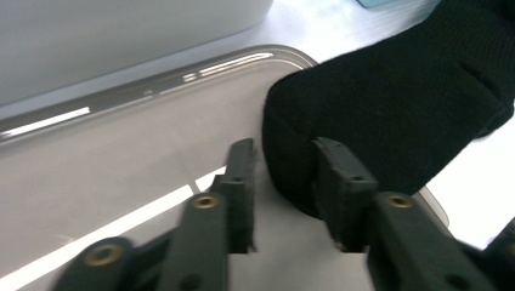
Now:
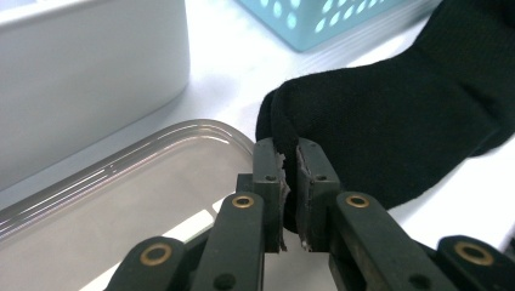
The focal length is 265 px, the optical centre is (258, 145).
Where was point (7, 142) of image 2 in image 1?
[132, 17]
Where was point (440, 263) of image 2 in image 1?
on the gripper
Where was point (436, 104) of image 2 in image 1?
[490, 71]
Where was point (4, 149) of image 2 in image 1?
[127, 24]
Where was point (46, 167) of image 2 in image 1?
[142, 58]
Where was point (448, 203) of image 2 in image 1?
[487, 156]
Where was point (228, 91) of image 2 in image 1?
[301, 28]
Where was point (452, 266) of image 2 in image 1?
on the gripper
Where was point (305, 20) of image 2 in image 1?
out of view
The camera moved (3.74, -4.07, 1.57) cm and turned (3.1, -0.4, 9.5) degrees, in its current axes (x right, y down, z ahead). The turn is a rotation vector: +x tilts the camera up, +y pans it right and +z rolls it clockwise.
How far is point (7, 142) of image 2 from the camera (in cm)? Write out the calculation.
Match in image 1: (132, 17)
Lens distortion: small
With the camera's turn undone = (132, 17) rotated by (-3.1, 0.4, -9.5) degrees = (119, 56)
Disparity in x = 119 - 7 = 112 px
Pixels from centre = 119 - 258 = -139 px
Depth = (focal length * move right - pixels from centre * move ahead) / disparity = (265 * 3.74 - (-139) * 1.57) / 112 = (991.1 - (-218.23)) / 112 = 1209.33 / 112 = 10.8 cm
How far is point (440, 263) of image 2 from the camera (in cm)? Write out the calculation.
Match in image 1: it moves with the camera, so can't triangulate
Estimated depth ≈ 5.7 cm
